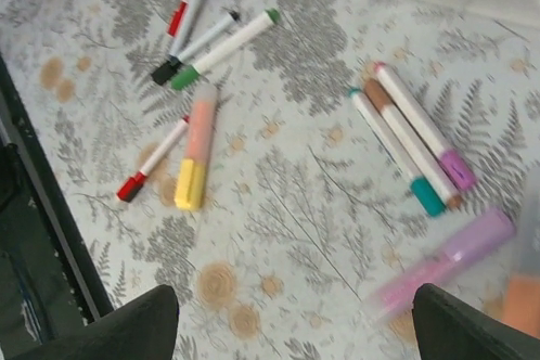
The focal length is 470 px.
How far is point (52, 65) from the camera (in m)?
0.558
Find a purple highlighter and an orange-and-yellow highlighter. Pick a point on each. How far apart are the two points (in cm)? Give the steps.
Purple highlighter: pixel (473, 243), depth ≈ 30.9 cm
Orange-and-yellow highlighter: pixel (192, 178), depth ≈ 41.9 cm
Difference in the image plane ≈ 21.7 cm
Depth difference = 41.9 - 30.9 = 11.0 cm
Straight-line distance = √(difference in the image plane² + depth difference²) = √(21.7² + 11.0²) = 24.3 cm
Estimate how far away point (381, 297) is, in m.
0.332
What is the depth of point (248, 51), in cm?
43.4
